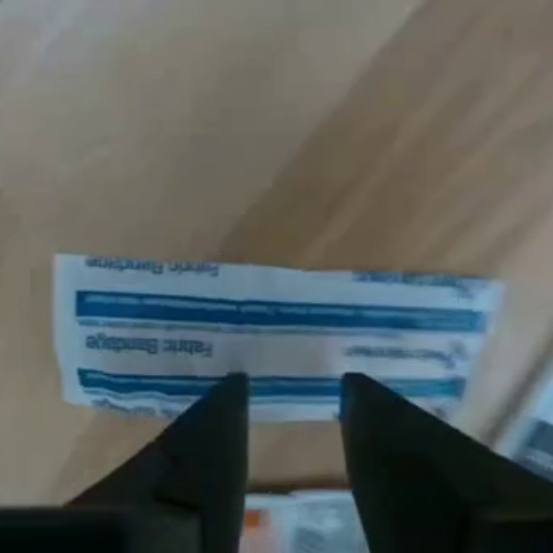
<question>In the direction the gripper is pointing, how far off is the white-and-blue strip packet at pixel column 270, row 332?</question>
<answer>11 mm</answer>
